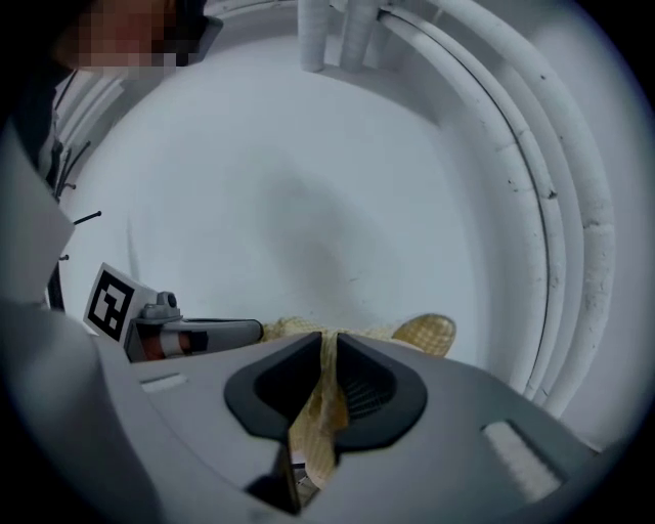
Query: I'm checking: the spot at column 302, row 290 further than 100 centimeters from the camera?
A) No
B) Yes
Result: A
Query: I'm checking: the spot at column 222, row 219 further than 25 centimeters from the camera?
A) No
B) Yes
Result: B
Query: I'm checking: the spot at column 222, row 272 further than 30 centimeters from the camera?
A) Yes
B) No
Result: A
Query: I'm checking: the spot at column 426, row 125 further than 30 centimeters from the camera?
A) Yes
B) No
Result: A
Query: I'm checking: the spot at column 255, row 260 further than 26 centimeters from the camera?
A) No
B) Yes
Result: B
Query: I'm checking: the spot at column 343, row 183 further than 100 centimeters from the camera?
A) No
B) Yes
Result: A
